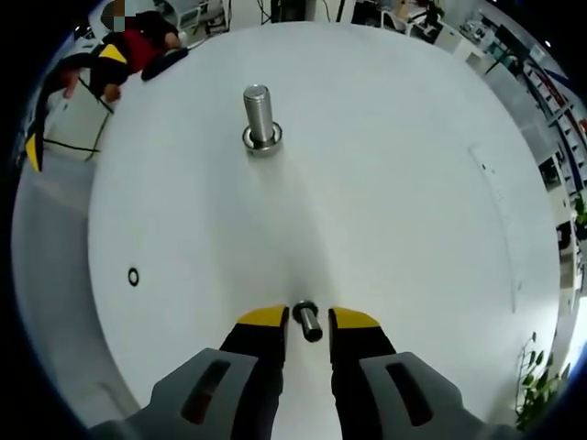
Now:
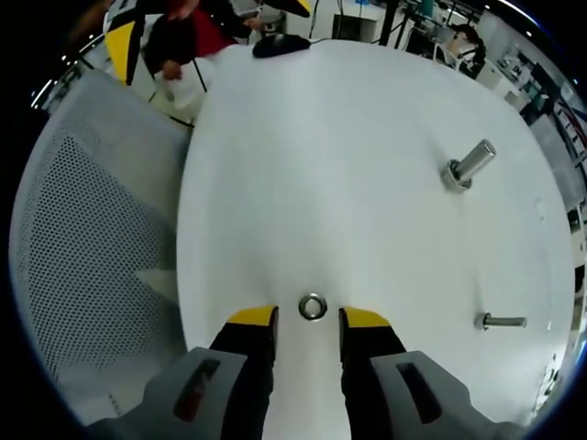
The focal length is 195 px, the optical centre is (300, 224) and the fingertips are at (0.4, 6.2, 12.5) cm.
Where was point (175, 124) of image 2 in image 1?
[78, 161]
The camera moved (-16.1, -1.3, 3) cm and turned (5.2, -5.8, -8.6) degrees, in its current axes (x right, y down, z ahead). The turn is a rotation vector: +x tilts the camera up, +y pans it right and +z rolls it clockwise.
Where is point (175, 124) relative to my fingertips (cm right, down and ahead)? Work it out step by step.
Same point in image 1: (78, 161)
Lens distortion: too large to triangulate
Estimated depth ≈ 16.9 cm
Right of the camera ≈ -14.5 cm
Down from the camera ≈ -11.7 cm
Offset = (right, down, depth) - fingertips = (-14.5, -11.7, 16.9) - (0.4, 6.2, 12.5) = (-14.9, -17.9, 4.4) cm
Would the fingertips close on that exact spot? no
